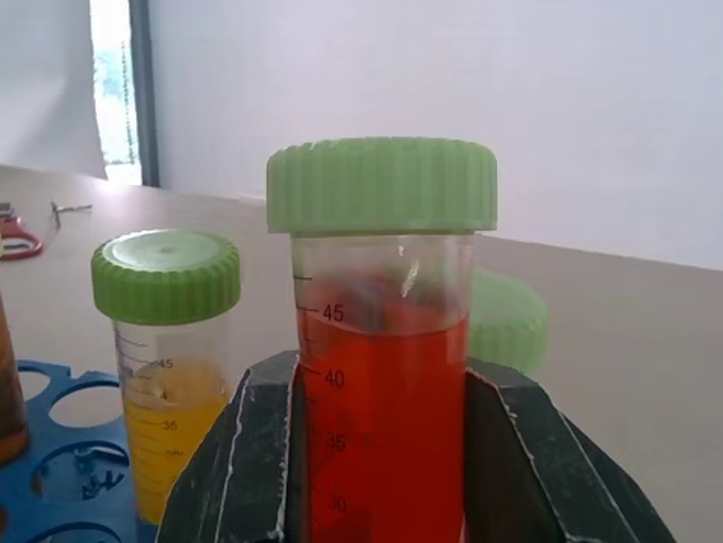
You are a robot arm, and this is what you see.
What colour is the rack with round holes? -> The rack with round holes is blue.
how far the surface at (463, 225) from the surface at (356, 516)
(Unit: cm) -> Close to 4.4 cm.
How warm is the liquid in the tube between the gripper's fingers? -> Can't tell from the photo.
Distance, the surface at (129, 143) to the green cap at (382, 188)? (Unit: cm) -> Close to 97.9 cm.
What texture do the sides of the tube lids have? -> Vertical ridges.
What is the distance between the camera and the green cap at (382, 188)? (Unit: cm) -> Roughly 7.5 cm from the viewpoint.
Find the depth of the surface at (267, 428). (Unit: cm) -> Around 6.9 cm.
